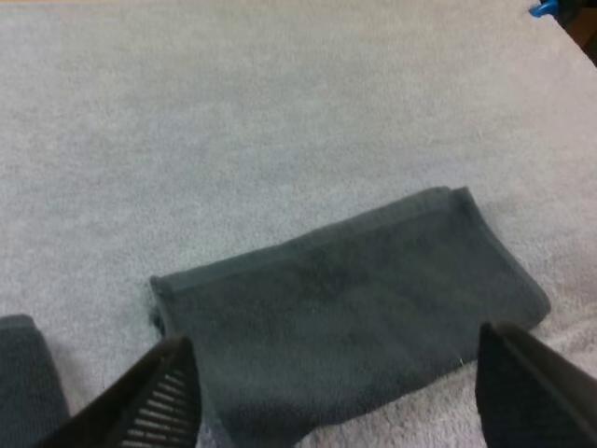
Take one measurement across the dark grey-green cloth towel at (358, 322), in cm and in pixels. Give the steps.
Actual size ≈ 12.9 cm
Endpoints: (328, 227), (384, 402)
Size in pixels = sqrt((384 - 328)^2 + (402 - 227)^2) = 184 px
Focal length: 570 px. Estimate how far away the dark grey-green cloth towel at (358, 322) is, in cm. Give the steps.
Distance from the camera = focal length * actual size / size in pixels = 570 * 12.9 / 184 = 40.0 cm
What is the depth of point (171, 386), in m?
0.094
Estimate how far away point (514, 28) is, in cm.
65.0
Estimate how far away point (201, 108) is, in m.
0.435
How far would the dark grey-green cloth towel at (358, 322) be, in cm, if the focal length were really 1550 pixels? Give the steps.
Distance from the camera = focal length * actual size / size in pixels = 1550 * 12.9 / 184 = 108.7 cm
